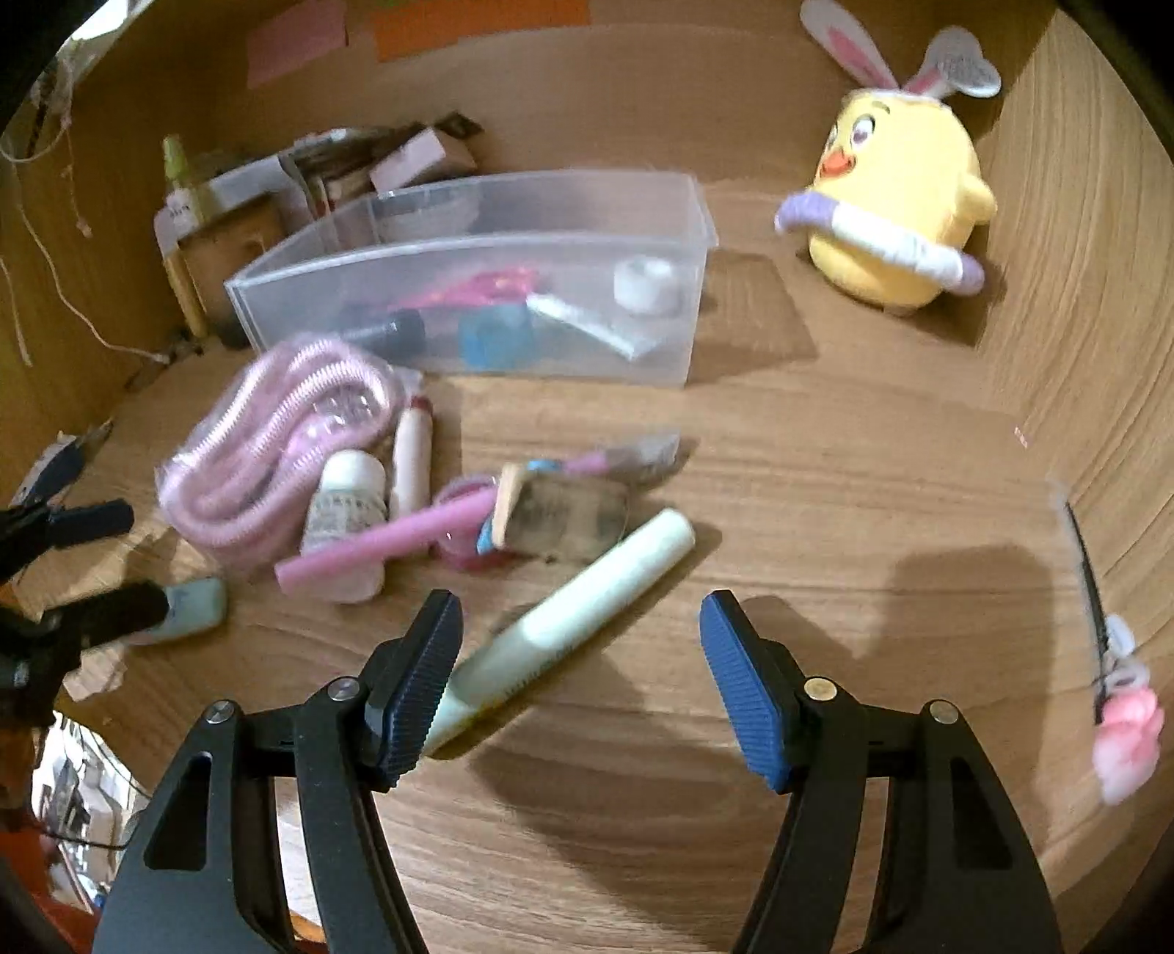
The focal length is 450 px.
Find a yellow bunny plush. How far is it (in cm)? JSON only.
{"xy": [899, 194], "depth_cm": 18.1}
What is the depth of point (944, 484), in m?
0.157
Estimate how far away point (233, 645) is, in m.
0.127
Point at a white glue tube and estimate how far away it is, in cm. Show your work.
Pixel: (577, 610)
Endpoints: (534, 607), (568, 652)
Size in the image = √((568 − 534)² + (652 − 607)²) = 56 px
Physical size ≈ 1.5 cm
Distance = focal length × physical size / size in the image = 450 × 1.5 / 56 = 12.1 cm
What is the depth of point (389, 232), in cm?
30.6
